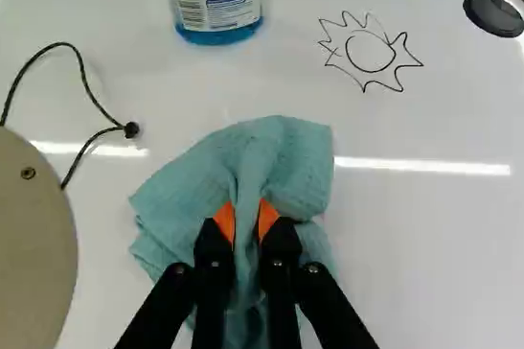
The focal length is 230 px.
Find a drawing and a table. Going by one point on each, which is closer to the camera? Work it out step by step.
Drawing: pixel (371, 52), depth ≈ 28.7 cm
Table: pixel (437, 268), depth ≈ 20.1 cm
Comparison: 20.1 < 28.7
Closer to the camera: table
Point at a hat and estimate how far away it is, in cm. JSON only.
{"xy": [30, 259], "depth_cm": 19.8}
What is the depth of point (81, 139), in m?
0.25
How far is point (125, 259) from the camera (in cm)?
20.5
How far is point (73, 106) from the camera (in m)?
0.26
